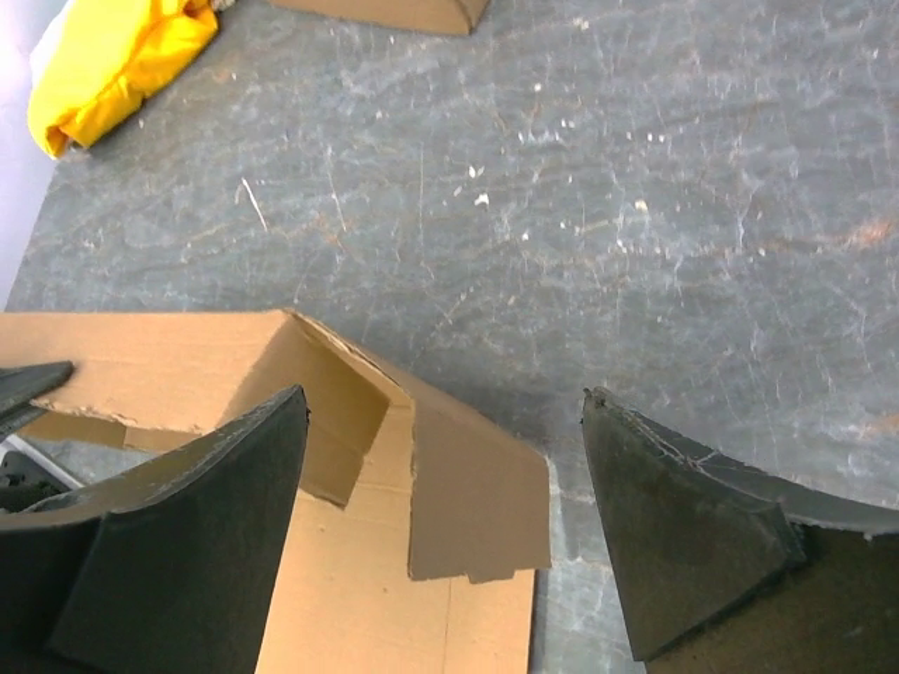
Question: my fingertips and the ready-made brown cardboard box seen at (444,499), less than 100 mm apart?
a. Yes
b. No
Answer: a

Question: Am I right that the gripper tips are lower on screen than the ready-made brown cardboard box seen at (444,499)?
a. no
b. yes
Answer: a

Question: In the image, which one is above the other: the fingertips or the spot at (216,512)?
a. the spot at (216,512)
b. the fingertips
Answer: b

